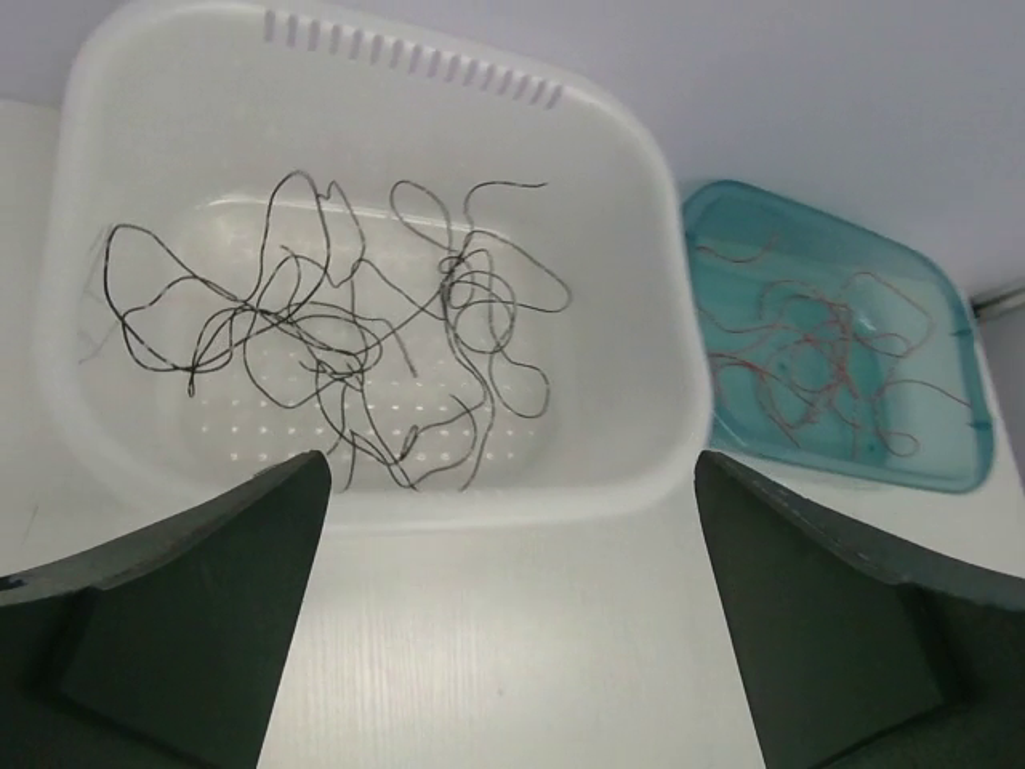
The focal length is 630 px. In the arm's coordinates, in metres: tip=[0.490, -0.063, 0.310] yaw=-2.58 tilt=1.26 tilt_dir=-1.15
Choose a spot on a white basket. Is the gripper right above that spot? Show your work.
White basket: pixel (200, 100)
Where the gripper would land: (337, 564)
Offset right in the image ≈ -0.115 m
Offset up in the image ≈ 0.249 m
Image right, in the arm's axes = (cos(yaw), sin(yaw)) = (cos(-2.58), sin(-2.58)) = (-0.846, -0.533)
Image up, in the arm's axes = (-sin(yaw), cos(yaw)) = (0.533, -0.846)
Move = offset right × image right + offset up × image up = -0.115 × (-0.846, -0.533) + 0.249 × (0.533, -0.846) = (0.230, -0.149) m
Target = tip + move = (0.490, -0.063) + (0.230, -0.149) = (0.720, -0.212) m
Length of the move = √(0.230² + (-0.149)²) = 0.274 m
Lined up (within 0.02 m)? 0.274 ≥ 0.02, so no
